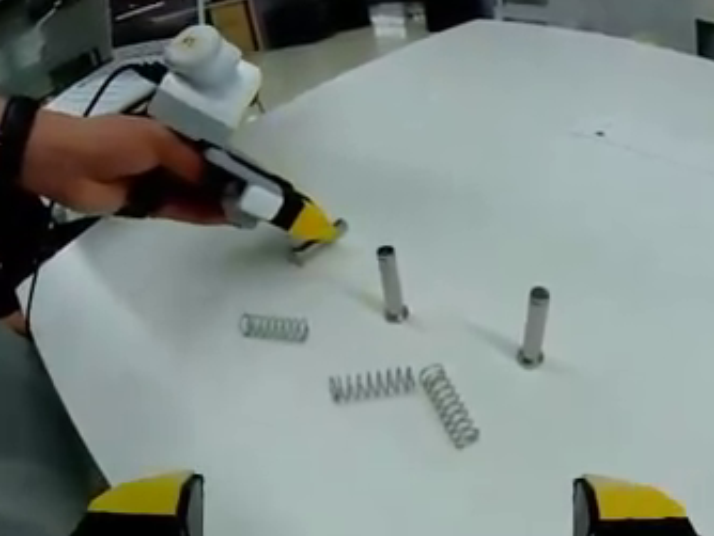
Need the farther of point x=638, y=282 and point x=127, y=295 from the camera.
point x=127, y=295
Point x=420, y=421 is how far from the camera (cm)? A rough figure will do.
25
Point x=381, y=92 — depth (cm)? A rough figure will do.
68
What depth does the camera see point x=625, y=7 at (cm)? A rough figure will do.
97
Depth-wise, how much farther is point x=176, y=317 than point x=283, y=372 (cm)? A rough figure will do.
7
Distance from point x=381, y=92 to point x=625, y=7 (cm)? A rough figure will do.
91
